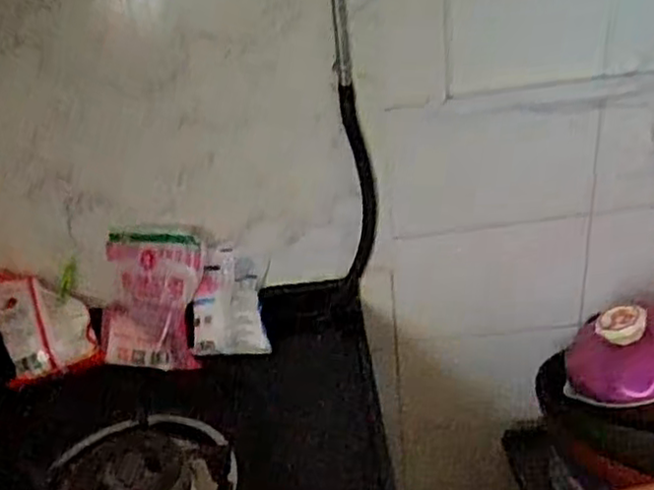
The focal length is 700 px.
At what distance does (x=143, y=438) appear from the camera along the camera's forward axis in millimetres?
866

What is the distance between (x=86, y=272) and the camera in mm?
1067

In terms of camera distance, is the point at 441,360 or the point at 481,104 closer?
the point at 481,104

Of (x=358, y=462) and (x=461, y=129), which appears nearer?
(x=461, y=129)

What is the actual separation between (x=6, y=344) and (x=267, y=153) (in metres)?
0.491

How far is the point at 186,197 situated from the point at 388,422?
1.700 ft

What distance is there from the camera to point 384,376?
1.192 meters

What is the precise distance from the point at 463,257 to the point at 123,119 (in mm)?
599

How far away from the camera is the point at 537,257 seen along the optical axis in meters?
1.128

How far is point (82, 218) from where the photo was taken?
1.077 meters

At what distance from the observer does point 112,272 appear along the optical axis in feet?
3.471

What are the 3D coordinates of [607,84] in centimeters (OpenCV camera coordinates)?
(37.7, -21.7, 93.9)

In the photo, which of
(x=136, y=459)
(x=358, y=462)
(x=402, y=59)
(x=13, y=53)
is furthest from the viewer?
(x=358, y=462)

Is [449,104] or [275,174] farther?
[275,174]

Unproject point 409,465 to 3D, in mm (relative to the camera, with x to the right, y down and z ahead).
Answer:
(145, 390, 1231)

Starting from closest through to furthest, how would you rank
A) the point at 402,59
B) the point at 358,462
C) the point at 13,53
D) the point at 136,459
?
the point at 136,459 < the point at 402,59 < the point at 13,53 < the point at 358,462

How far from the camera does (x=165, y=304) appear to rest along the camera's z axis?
104.4 centimetres

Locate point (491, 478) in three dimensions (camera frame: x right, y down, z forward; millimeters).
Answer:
(298, 423, 1263)

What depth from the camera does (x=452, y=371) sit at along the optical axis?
1.222 metres

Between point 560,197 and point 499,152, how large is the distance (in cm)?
12.0

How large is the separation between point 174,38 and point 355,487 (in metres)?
0.796

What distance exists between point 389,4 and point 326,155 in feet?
1.006

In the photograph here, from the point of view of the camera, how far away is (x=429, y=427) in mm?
1231
